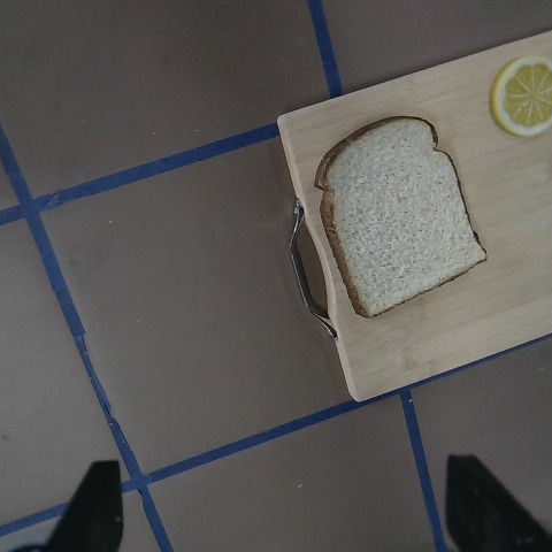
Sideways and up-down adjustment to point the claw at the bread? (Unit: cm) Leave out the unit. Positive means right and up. +11.1, +5.8
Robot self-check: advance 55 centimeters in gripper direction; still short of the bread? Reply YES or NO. NO
